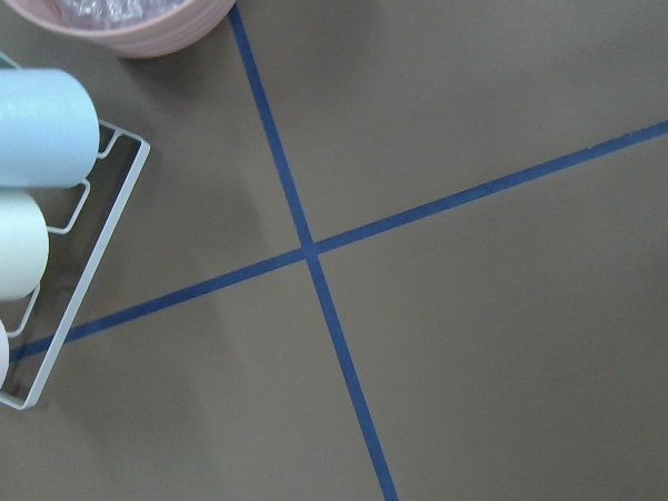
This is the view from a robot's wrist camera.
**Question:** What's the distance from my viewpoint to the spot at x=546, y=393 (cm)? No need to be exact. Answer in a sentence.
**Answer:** Measured from the camera, the spot at x=546, y=393 is 39 centimetres away.

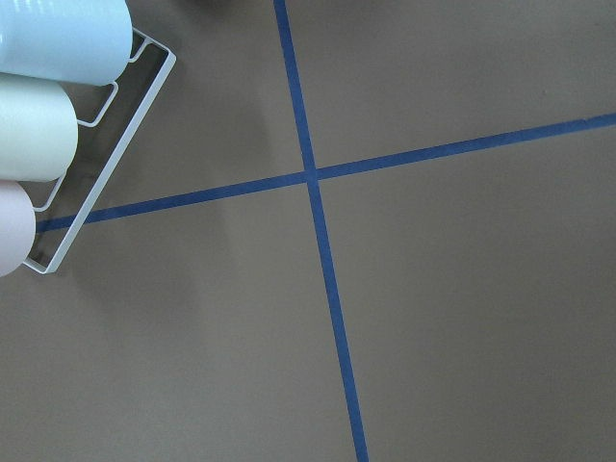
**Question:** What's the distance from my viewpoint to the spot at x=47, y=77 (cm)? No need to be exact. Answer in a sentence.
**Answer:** Measured from the camera, the spot at x=47, y=77 is 29 centimetres away.

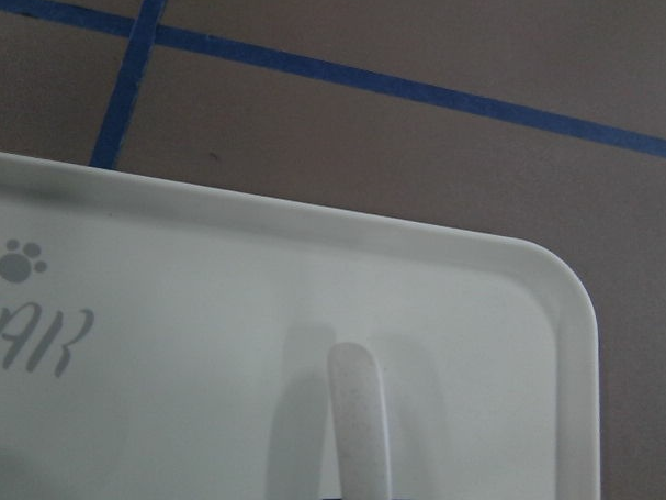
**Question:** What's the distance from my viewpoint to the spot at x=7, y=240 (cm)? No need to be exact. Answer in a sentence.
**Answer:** Measured from the camera, the spot at x=7, y=240 is 18 centimetres away.

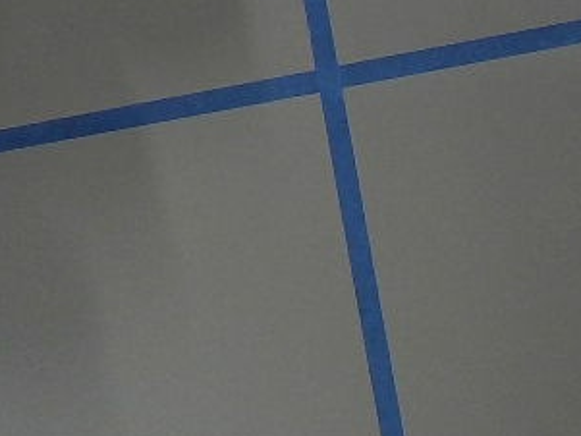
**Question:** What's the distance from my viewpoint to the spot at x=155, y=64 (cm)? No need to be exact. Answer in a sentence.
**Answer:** Measured from the camera, the spot at x=155, y=64 is 40 centimetres away.

